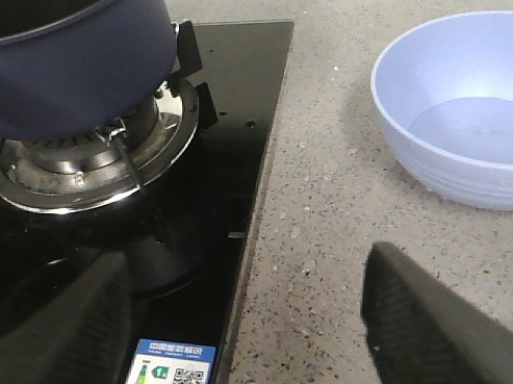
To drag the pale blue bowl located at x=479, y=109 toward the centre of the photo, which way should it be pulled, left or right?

Left

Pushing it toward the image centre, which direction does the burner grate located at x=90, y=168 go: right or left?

Right

